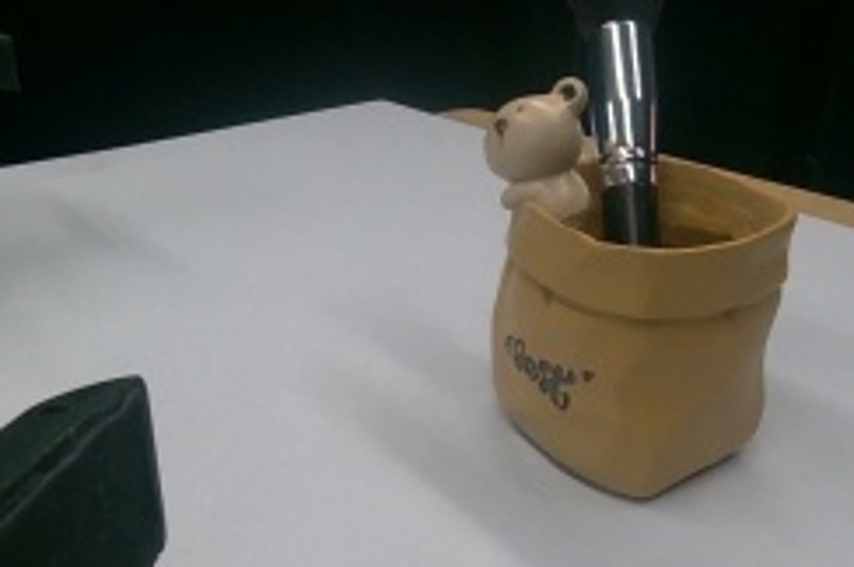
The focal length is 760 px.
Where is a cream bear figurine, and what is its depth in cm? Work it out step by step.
Pixel: (537, 138)
Edge pixels: (484, 149), (582, 146)
Size in the image = √((582 - 484)² + (149 - 146)²) = 98 px
Physical size ≈ 2.6 cm
Depth = focal length × physical size / size in the image = 760 × 2.6 / 98 = 20.2 cm
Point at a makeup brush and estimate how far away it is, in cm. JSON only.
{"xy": [614, 8], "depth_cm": 22.8}
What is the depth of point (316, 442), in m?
0.248
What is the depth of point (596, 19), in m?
0.231
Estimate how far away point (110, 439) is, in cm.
7.6
